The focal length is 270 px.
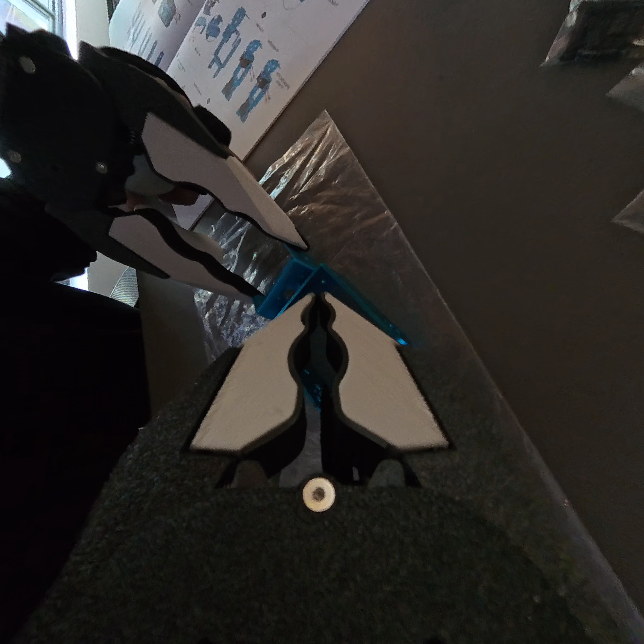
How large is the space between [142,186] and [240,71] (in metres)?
0.166

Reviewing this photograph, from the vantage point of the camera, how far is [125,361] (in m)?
0.296

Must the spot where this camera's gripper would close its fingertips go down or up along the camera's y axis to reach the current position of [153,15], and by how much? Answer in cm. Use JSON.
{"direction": "up", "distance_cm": 36.6}

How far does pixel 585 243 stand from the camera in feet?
0.367

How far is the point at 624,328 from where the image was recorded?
10.3 cm

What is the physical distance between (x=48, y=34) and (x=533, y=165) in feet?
0.752

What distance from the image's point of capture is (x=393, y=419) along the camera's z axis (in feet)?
0.230

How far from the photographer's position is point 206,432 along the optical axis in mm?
67

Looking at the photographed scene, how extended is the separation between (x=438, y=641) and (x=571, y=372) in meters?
0.114

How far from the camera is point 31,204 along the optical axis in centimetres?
26.7

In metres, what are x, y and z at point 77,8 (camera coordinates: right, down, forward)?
(-2.074, -2.667, 2.297)

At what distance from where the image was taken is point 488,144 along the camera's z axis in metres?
0.135

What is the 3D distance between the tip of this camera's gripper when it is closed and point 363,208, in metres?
0.063

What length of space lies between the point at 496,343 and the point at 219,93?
0.320m

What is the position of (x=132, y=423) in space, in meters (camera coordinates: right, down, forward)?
(-0.194, 0.105, 0.277)

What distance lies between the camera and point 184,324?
0.814 feet

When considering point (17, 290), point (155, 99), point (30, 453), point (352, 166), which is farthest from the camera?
point (17, 290)

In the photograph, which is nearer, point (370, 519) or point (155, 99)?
point (370, 519)

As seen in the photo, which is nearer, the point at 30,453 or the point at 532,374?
the point at 532,374

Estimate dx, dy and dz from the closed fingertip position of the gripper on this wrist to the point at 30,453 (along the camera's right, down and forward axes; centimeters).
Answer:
(-23.2, 12.0, 6.3)

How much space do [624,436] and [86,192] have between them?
0.885 ft

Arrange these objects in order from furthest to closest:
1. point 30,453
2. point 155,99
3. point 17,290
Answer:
point 17,290 → point 30,453 → point 155,99

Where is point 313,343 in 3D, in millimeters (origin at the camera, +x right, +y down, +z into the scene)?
(-5, 13, 167)

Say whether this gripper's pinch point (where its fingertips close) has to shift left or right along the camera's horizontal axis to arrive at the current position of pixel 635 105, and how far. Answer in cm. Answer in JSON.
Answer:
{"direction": "right", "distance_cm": 12.7}

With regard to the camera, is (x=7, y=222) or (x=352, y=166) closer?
(x=352, y=166)

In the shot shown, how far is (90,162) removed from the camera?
0.461 feet

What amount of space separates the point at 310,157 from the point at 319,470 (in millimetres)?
209
